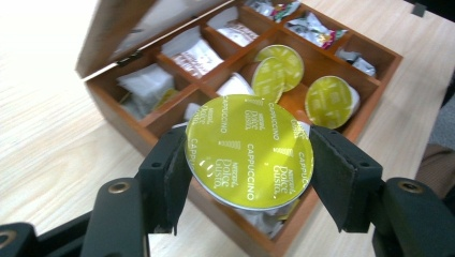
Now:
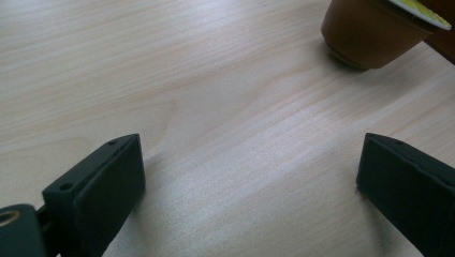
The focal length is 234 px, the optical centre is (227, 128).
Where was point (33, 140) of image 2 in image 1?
out of view
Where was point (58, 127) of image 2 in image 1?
out of view
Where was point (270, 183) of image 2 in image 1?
out of view
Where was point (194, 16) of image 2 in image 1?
out of view
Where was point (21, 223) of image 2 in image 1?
on the gripper
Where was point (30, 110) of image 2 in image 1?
out of view
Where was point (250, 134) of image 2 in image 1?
out of view
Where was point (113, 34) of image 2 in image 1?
out of view
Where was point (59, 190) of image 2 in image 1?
on the gripper
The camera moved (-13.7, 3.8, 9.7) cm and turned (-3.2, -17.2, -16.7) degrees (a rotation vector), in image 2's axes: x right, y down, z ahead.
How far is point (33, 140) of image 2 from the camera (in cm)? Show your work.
In image 1: out of view, so can't triangulate
Depth by eye ≈ 10.9 cm
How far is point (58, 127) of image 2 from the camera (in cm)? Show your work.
In image 1: out of view, so can't triangulate
Depth by eye ≈ 11.2 cm
